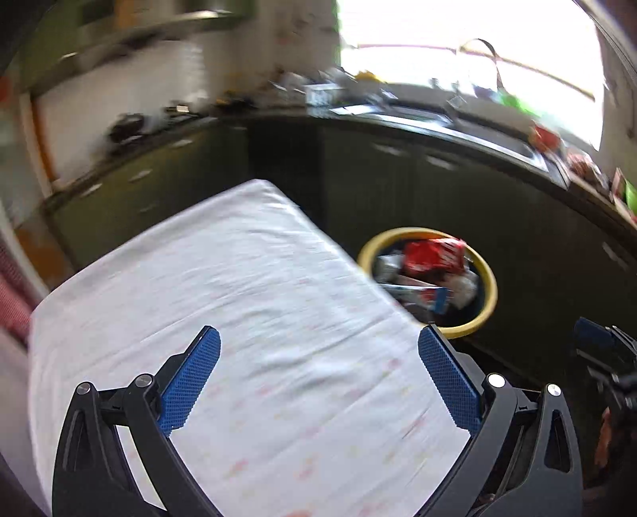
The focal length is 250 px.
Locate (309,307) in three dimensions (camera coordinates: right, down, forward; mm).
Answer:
(-7, 51, 273)

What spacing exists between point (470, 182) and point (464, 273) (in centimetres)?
35.0

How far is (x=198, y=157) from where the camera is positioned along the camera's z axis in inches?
51.72

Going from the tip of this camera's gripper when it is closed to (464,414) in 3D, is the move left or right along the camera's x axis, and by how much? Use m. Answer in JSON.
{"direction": "right", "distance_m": 0.050}

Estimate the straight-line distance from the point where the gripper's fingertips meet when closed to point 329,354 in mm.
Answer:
113

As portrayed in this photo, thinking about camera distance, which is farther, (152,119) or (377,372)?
(152,119)

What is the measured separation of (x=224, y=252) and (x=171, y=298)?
0.357ft

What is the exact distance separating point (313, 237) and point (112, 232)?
4.723 ft

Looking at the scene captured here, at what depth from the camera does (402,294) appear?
37.9cm

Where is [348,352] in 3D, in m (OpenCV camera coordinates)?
(0.032, 0.088, 0.228)

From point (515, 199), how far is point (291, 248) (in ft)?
1.952

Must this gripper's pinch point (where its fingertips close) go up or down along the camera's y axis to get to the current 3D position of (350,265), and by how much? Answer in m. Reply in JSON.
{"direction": "up", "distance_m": 0.031}

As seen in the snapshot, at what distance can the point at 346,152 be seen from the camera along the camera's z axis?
82.1cm

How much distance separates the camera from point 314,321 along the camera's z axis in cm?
25.9

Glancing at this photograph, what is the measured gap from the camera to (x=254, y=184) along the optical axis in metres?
0.477

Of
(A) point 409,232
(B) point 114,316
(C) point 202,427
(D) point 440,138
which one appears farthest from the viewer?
(D) point 440,138

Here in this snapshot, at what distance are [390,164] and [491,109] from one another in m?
0.649

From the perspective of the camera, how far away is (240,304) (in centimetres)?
28.2

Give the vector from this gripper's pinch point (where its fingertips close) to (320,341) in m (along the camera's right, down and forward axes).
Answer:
(0.005, 0.045, 0.109)

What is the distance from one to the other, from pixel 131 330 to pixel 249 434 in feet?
0.706

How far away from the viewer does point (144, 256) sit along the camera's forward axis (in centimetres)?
36.2

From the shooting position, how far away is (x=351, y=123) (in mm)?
735

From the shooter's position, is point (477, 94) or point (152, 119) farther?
point (152, 119)

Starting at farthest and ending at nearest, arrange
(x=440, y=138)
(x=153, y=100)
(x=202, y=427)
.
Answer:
(x=153, y=100)
(x=440, y=138)
(x=202, y=427)

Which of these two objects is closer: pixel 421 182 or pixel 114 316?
pixel 114 316

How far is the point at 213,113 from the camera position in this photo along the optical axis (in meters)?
1.449

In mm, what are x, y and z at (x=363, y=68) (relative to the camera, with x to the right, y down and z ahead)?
(276, -1124, 1075)
